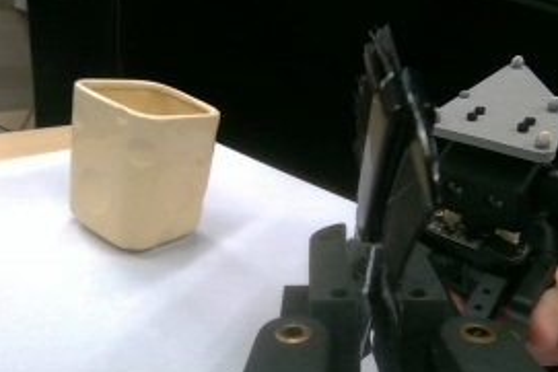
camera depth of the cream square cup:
11.3 inches
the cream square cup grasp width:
3.8 inches
